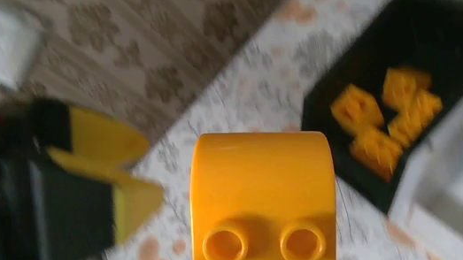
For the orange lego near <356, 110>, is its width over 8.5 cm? No.
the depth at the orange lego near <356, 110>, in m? 0.337 m.
